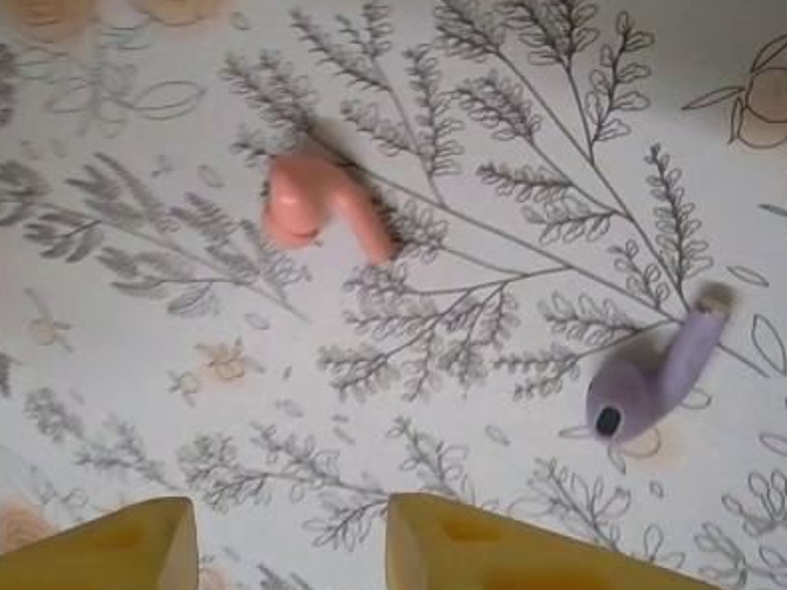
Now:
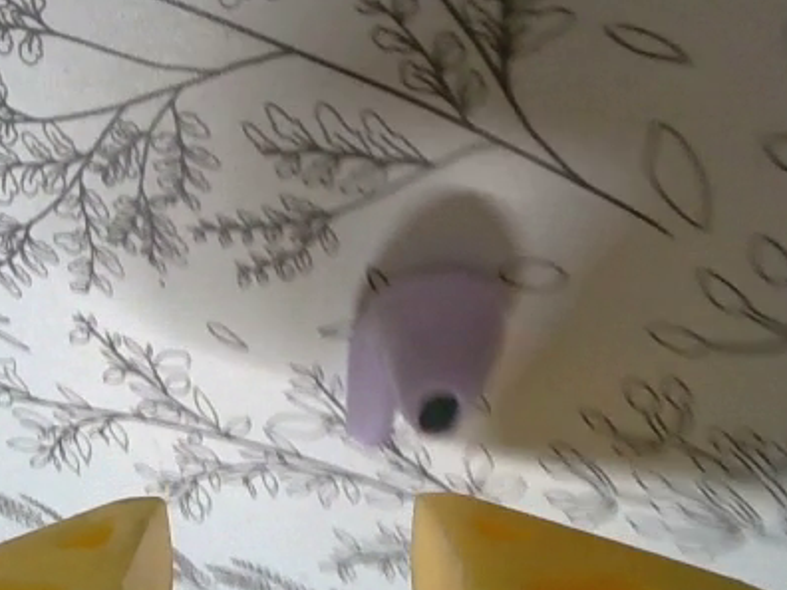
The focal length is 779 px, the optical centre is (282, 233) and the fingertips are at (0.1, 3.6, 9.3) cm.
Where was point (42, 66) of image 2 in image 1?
[432, 265]
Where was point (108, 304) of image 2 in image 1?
[423, 410]
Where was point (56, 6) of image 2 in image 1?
[451, 236]
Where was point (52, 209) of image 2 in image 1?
[408, 345]
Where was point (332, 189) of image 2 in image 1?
[581, 341]
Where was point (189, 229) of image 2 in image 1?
[491, 361]
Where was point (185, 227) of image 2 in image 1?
[489, 360]
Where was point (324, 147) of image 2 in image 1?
[581, 318]
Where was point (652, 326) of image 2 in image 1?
[762, 435]
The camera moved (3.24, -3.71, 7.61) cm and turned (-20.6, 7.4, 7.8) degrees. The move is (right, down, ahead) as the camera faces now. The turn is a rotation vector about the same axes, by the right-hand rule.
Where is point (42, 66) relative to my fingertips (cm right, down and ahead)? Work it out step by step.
In image 1: (432, 265)
Lens distortion: small
With the camera's turn undone = (432, 265) rotated by (20.6, -7.4, -7.8) degrees = (318, -37)
Parallax in x = 318 - 42 = 276 px
Pixels from centre = 318 - 282 = 36 px
Depth = (focal length * move right - pixels from centre * move ahead) / parallax = (779 * 3.24 - 36 * 7.61) / 276 = (2523.96 - 273.96) / 276 = 2250 / 276 = 8.2 cm
Right of the camera = (x - centre x) * depth / focal length = (42 - 282) * 8.2 / 779 = -2.5 cm
Down from the camera = (y - centre y) * depth / focal length = (66 - 233) * 8.2 / 779 = -1.8 cm
From the fingertips = (right, down, depth) - fingertips = (-2.5, -1.8, 8.2) - (0.1, 3.6, 9.3) = (-2.6, -5.4, -1.1) cm
Would the fingertips close on that exact spot? no
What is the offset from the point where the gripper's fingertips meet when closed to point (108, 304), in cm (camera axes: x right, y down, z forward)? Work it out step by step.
In image 1: (423, 410)
Lens distortion: small
With the camera's turn undone = (423, 410) rotated by (20.6, -7.4, -7.8) degrees = (322, 113)
Parallax in x = 322 - 108 = 214 px
Pixels from centre = 322 - 282 = 40 px
Depth = (focal length * move right - pixels from centre * move ahead) / parallax = (779 * 3.24 - 40 * 7.61) / 214 = (2523.96 - 304.4) / 214 = 2219.56 / 214 = 10.4 cm
Right of the camera = (x - centre x) * depth / focal length = (108 - 282) * 10.4 / 779 = -2.3 cm
Down from the camera = (y - centre y) * depth / focal length = (304 - 233) * 10.4 / 779 = 0.9 cm
From the fingertips = (right, down, depth) - fingertips = (-2.3, 0.9, 10.4) - (0.1, 3.6, 9.3) = (-2.4, -2.7, 1.1) cm
Would the fingertips close on that exact spot? no
